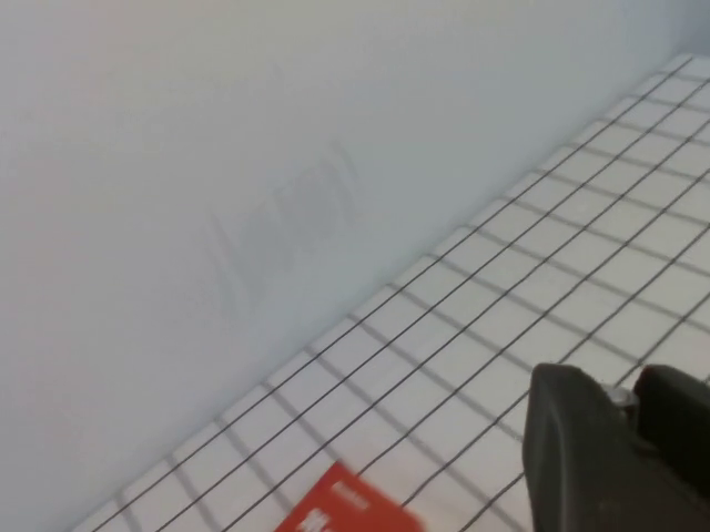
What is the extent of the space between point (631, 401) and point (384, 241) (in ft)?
1.520

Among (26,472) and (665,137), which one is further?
(665,137)

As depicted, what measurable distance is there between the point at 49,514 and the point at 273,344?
7.78 inches

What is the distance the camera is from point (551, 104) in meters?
0.622

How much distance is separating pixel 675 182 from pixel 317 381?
1.112 ft

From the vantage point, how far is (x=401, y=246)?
579 millimetres

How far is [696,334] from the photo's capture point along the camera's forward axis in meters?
0.446

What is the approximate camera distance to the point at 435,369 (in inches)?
19.67

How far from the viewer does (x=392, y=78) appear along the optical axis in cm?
49.9

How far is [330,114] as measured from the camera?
480mm

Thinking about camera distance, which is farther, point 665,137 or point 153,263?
point 665,137

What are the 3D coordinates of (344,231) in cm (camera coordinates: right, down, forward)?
(-0.3, -3.4, 53.5)

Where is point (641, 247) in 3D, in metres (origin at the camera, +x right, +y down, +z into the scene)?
(0.226, -0.020, 0.521)

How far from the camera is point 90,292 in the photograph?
16.68 inches

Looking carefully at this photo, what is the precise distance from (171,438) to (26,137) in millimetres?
250

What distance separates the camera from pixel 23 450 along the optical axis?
1.450 feet
